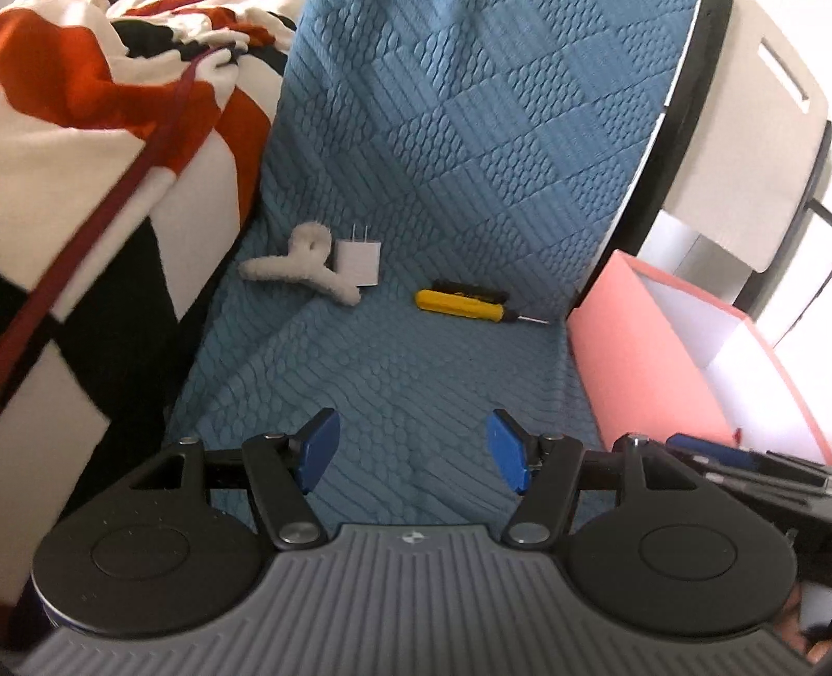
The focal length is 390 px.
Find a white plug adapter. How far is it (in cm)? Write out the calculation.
Location: (356, 259)
Endpoints: (334, 255), (379, 259)
Span in pixels = sqrt((379 - 334)**2 + (259 - 255)**2) = 45 px
Actual span ~ 4.3 cm
Distance from the camera = focal length * actual span / span in pixels = 390 * 4.3 / 45 = 37.3 cm
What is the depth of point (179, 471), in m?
0.079
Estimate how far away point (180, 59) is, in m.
0.258
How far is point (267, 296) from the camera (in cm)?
32.1
